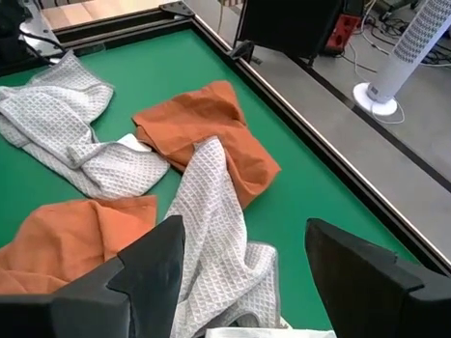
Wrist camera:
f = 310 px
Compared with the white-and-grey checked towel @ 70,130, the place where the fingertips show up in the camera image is lower.
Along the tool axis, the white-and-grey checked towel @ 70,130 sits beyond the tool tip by 0.368 meters.
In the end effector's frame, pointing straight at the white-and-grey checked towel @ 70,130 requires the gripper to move down.
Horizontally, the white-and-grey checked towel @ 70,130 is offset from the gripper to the left.
